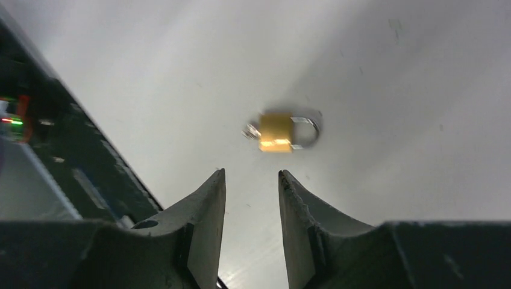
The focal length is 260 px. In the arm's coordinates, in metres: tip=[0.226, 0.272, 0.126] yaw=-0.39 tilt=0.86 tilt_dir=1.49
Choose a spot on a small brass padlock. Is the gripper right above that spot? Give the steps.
Small brass padlock: pixel (273, 132)
Where the gripper would land: (291, 153)
Gap right in the image ≈ -0.014 m
Gap up in the image ≈ 0.020 m
Image right, in the arm's axes = (cos(yaw), sin(yaw)) = (cos(-0.39), sin(-0.39)) = (0.925, -0.380)
Image up, in the arm's axes = (-sin(yaw), cos(yaw)) = (0.380, 0.925)
Move = gap right × image right + gap up × image up = -0.014 × (0.925, -0.380) + 0.020 × (0.380, 0.925) = (-0.005, 0.024) m
New position = tip + move = (0.226, 0.272) + (-0.005, 0.024) = (0.221, 0.296) m
Length of the move = √((-0.005)² + 0.024²) = 0.025 m
Lined up (within 0.02 m)? 0.025 ≥ 0.02, so no
